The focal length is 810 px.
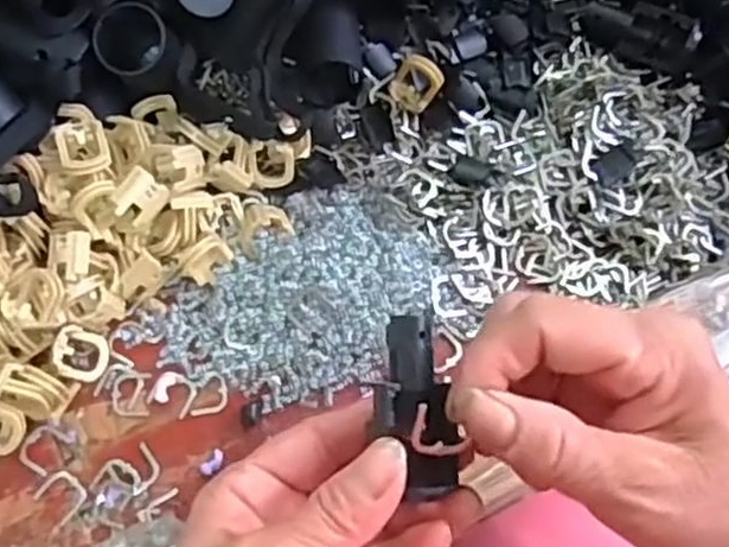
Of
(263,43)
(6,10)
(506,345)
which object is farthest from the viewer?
(263,43)

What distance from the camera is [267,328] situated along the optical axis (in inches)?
13.88

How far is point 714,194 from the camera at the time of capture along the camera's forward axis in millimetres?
388

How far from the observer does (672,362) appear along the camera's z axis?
218 mm

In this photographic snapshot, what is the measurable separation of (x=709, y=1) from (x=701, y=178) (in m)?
0.083

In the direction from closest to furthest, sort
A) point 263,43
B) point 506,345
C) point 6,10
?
point 506,345 < point 6,10 < point 263,43

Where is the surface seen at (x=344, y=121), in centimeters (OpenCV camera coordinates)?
(-1.0, -7.5, 39.7)

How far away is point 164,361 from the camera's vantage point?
0.353 m

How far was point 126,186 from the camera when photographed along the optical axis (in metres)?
0.334

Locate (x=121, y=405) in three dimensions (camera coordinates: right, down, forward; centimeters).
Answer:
(-10.6, 5.7, 34.8)

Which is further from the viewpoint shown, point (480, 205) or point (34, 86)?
point (480, 205)

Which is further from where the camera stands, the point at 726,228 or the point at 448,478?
the point at 726,228

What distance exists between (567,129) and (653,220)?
0.191 feet

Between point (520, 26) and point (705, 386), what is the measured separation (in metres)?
0.241

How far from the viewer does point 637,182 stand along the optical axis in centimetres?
38.6

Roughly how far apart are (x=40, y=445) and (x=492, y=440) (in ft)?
0.694

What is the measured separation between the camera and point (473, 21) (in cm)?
41.0

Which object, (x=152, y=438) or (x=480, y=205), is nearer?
(x=152, y=438)

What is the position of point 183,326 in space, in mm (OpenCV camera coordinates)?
(-81, 24, 358)

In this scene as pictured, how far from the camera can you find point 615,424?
22.8cm

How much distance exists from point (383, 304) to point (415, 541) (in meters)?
0.134

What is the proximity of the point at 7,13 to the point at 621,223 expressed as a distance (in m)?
0.286

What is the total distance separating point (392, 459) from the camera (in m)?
0.225
